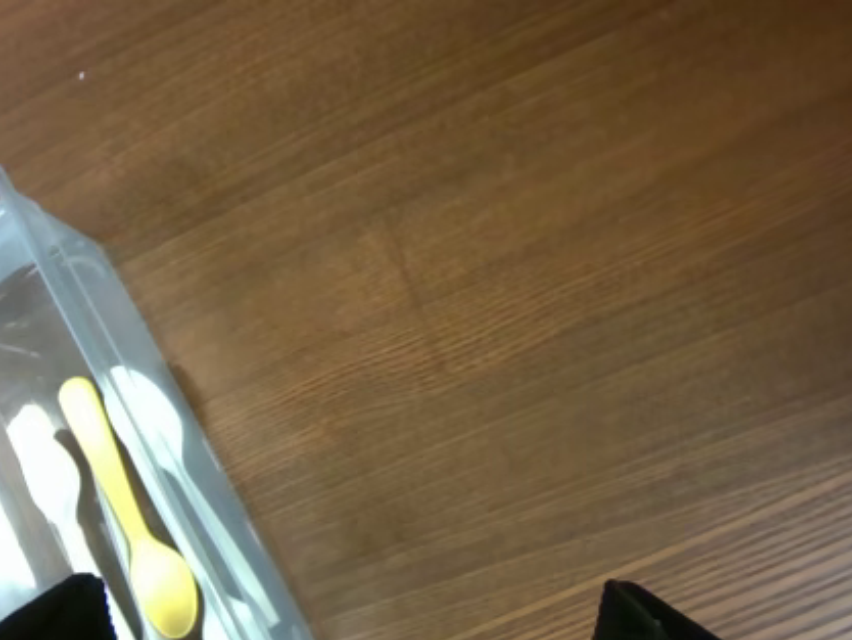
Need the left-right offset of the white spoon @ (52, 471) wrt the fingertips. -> 181 mm left.
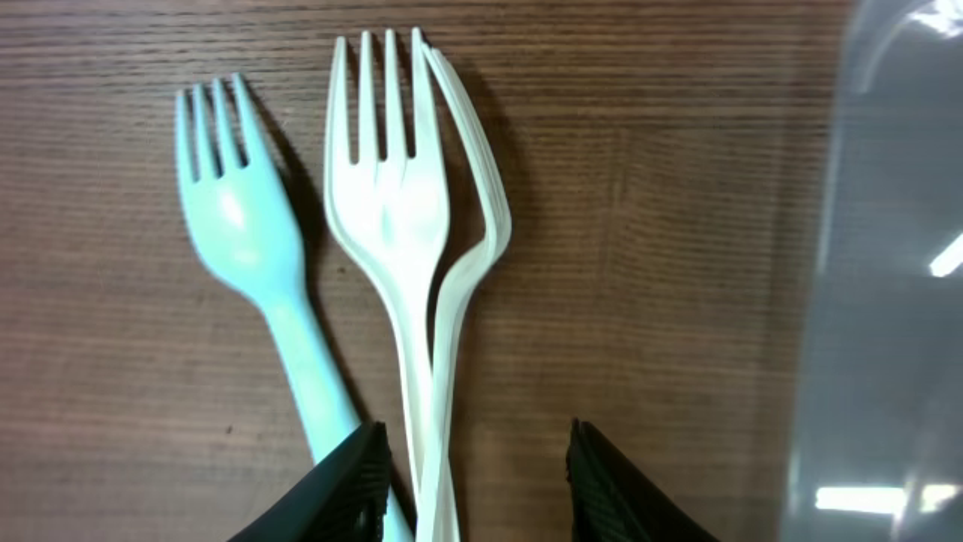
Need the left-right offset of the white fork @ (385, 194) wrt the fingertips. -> 21 mm left.
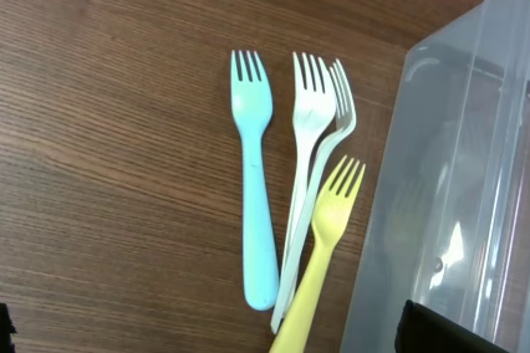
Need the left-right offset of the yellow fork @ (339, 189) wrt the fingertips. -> 85 mm right.
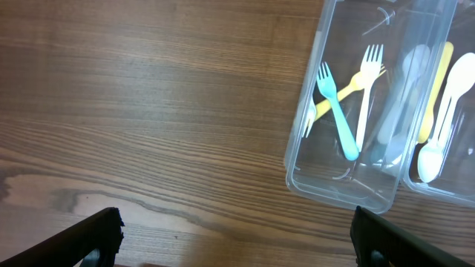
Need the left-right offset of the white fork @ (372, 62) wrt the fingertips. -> 213 mm right.
